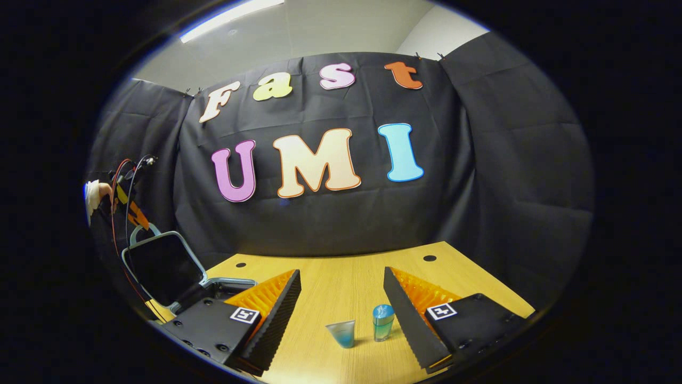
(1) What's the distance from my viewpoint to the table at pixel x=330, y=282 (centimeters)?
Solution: 57.8 cm
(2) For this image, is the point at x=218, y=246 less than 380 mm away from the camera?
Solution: Nope
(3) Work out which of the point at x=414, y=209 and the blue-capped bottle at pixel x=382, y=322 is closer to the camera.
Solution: The blue-capped bottle at pixel x=382, y=322
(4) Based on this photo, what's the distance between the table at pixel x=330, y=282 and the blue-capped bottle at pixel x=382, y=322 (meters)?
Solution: 0.391 m
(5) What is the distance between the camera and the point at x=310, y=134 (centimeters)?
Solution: 77.9 cm
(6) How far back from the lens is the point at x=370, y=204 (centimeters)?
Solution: 77.5 cm
